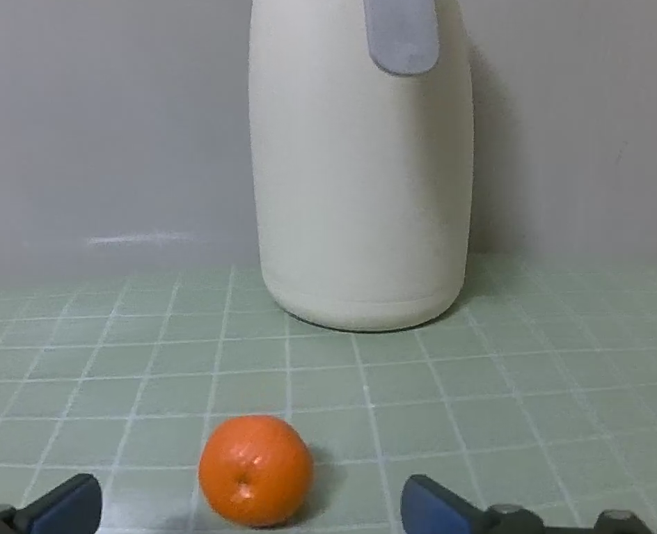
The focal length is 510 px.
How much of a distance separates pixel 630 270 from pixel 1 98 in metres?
0.510

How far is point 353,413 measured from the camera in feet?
0.715

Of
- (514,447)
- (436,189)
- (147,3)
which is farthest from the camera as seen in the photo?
(147,3)

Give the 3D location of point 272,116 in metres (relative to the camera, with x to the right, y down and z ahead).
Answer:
(-0.026, -0.076, 0.251)

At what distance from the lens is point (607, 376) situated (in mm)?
241

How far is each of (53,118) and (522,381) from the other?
360 millimetres

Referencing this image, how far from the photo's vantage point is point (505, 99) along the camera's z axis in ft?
1.172

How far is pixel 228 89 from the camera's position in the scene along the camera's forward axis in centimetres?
34.8

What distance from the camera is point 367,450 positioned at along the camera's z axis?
0.196 m

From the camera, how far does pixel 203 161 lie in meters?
0.364

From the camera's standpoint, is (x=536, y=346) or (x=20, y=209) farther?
(x=20, y=209)

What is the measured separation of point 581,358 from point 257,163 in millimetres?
205

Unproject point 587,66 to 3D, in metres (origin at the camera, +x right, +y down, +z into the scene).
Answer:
(0.204, -0.163, 0.348)

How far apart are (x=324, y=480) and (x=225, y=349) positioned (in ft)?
0.350

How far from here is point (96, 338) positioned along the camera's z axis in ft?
0.904

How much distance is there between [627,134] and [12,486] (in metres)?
0.473

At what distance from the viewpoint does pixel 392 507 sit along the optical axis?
16.9 centimetres

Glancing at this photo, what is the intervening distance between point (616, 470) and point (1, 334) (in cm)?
35.0

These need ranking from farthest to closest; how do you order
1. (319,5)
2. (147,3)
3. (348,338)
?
(147,3) > (348,338) > (319,5)

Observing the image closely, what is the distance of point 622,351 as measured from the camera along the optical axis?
263 mm

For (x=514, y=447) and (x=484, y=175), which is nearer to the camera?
(x=514, y=447)

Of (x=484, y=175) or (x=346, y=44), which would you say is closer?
(x=346, y=44)

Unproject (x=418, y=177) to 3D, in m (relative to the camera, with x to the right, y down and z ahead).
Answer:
(0.044, -0.044, 0.246)
